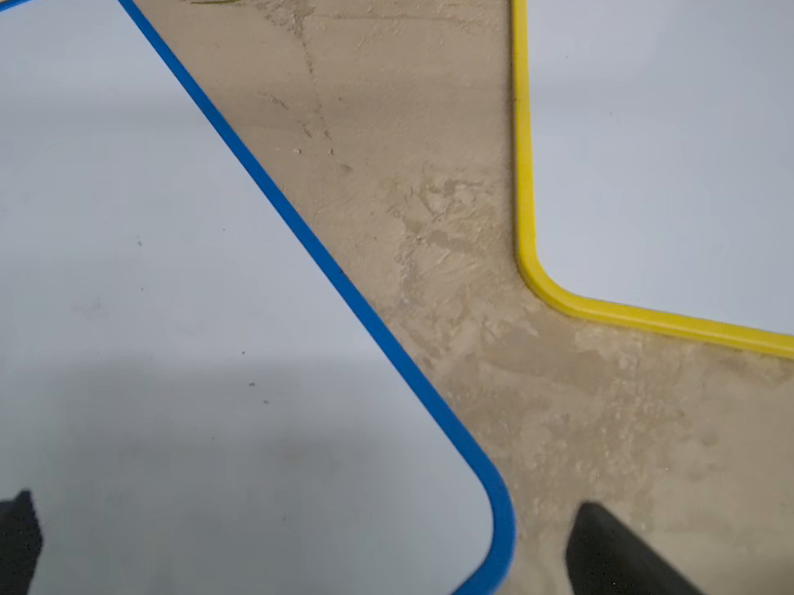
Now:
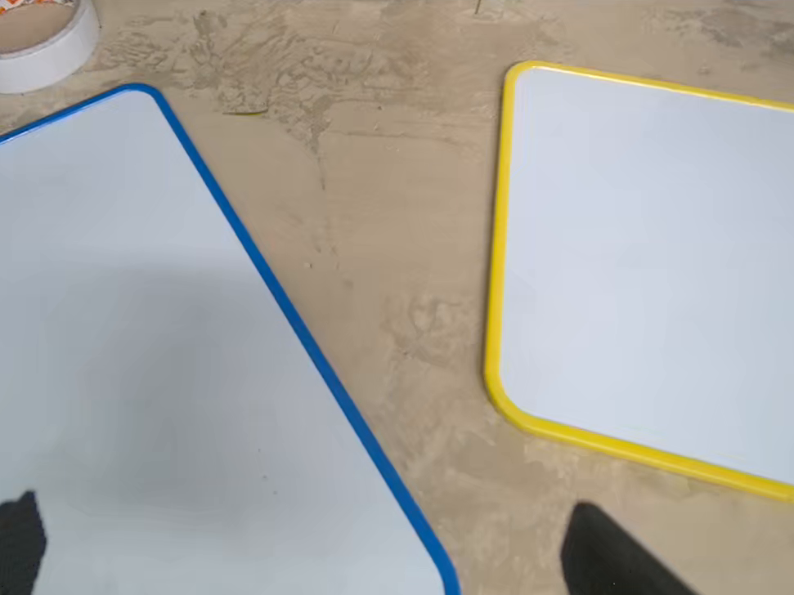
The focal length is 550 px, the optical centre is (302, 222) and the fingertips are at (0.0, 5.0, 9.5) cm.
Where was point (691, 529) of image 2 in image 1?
[791, 420]
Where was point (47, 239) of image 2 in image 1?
out of view
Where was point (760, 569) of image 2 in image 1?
out of view
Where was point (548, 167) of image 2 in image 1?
[570, 38]
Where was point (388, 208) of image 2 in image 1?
[389, 89]
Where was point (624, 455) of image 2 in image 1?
[698, 336]
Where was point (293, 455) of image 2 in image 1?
[289, 359]
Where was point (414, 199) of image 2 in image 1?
[419, 78]
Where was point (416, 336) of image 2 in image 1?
[431, 219]
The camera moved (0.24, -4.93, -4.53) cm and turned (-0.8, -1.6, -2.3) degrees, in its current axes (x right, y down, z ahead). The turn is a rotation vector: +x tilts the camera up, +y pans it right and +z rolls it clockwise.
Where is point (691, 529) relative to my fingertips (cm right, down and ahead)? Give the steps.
In image 1: (791, 420)
Lens distortion: small
With the camera's turn undone = (791, 420) rotated by (0.8, 1.6, 2.3) degrees = (808, 436)
Parallax in x = 808 − 691 = 117 px
Pixels from centre = 808 − 302 = 506 px
Depth = (focal length × move right − pixels from centre × move ahead) ÷ parallax = (550 × 0.24 − 506 × (-4.53)) ÷ 117 = (132 − (-2292.18)) ÷ 117 = 2424.18 ÷ 117 = 20.7 cm
Right of the camera ≈ 14.7 cm
Down from the camera ≈ 10.9 cm
From the fingertips = (right, down, depth) − fingertips = (14.7, 10.9, 20.7) − (0.0, 5.0, 9.5) = (14.7, 5.9, 11.2) cm
Between the fingers? no
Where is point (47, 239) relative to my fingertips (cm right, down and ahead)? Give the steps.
In image 1: out of view, so can't triangulate
Depth ≈ 27.1 cm
Right of the camera = (x − centre x) × depth ÷ focal length = (47 − 302) × 27.1 ÷ 550 = -12.6 cm
Down from the camera = (y − centre y) × depth ÷ focal length = (239 − 222) × 27.1 ÷ 550 = 0.8 cm
From the fingertips = (right, down, depth) − fingertips = (-12.6, 0.8, 27.1) − (0.0, 5.0, 9.5) = (-12.6, -4.2, 17.6) cm
Between the fingers? no
